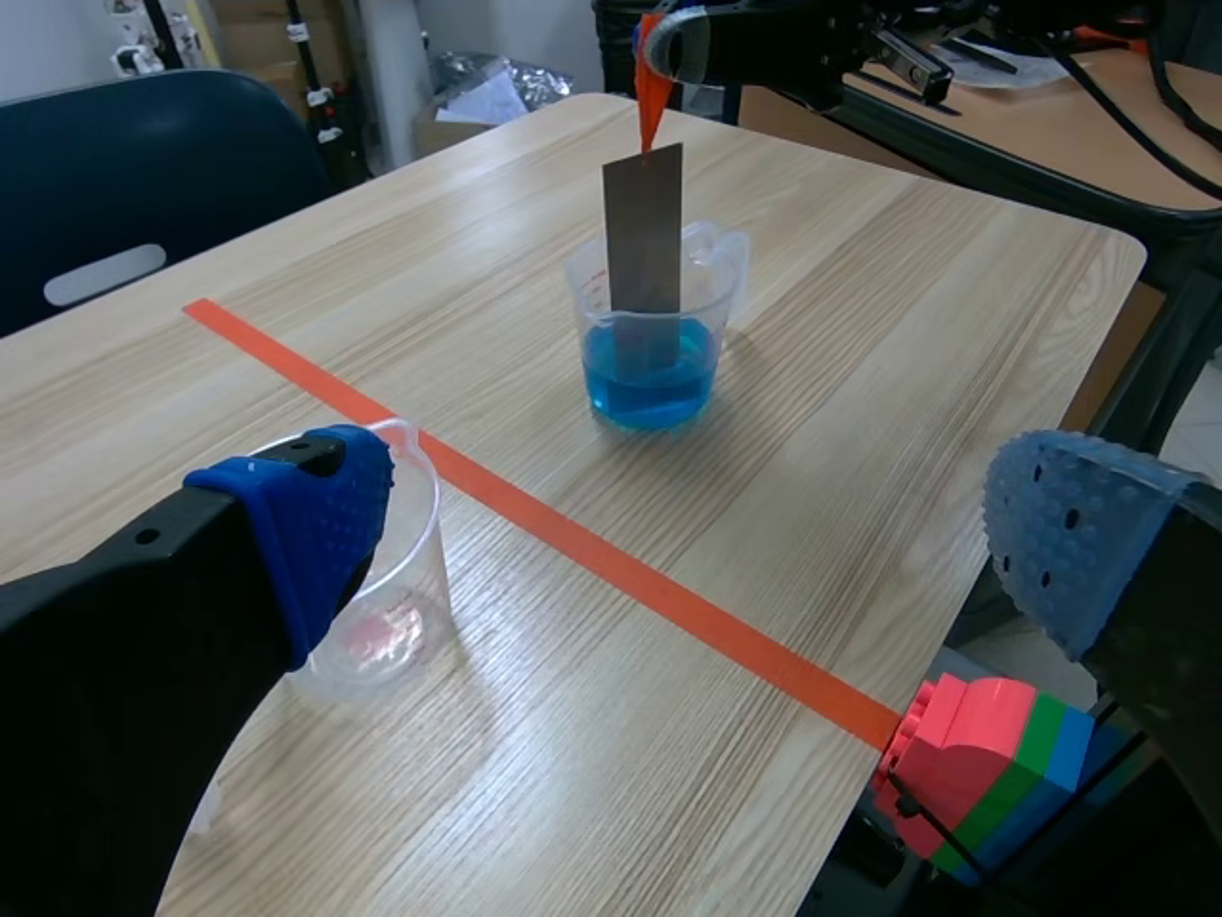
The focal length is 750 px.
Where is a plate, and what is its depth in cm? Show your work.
Location: (644, 237)
Edge pixels: (606, 229), (680, 229)
Size in the image = 680 − 606 = 74 px
True size ≈ 4.0 cm
Depth = focal length × true size ÷ size in the image = 750 × 4.0 ÷ 74 = 40.5 cm
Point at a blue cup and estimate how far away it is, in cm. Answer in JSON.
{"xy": [653, 344], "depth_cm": 39.3}
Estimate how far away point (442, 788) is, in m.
0.293
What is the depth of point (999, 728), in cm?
25.5
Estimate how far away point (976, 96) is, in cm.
81.5
